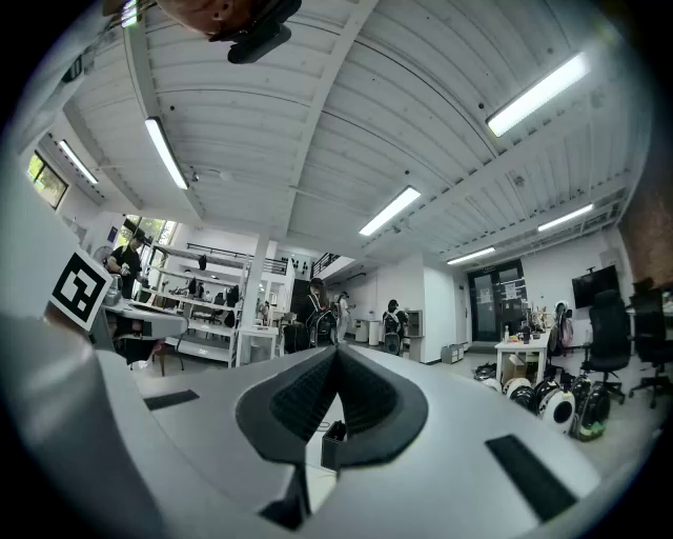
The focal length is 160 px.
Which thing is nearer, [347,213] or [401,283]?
[347,213]

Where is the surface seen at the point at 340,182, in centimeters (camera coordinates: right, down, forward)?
(0.0, -123.4, 212.7)

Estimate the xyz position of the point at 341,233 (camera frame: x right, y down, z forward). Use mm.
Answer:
(24, -779, 3475)

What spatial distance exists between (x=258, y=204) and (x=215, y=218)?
1.266 metres

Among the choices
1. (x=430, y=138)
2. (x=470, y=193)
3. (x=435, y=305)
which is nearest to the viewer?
(x=430, y=138)

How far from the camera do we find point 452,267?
14.416 ft

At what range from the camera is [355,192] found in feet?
7.531

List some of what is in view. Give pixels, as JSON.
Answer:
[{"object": "black holder", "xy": [329, 445]}]

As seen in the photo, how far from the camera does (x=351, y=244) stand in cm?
396.5

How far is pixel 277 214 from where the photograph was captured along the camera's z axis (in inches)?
114.66

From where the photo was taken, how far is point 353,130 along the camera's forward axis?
136.6cm

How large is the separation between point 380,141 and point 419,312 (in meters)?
3.513

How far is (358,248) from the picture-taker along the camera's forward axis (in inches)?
160.94

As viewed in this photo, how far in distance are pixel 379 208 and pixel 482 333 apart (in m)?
5.052

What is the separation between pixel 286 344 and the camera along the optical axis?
2173mm

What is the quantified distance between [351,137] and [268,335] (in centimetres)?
278.5

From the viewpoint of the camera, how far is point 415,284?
3843 millimetres

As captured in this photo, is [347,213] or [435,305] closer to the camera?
[347,213]
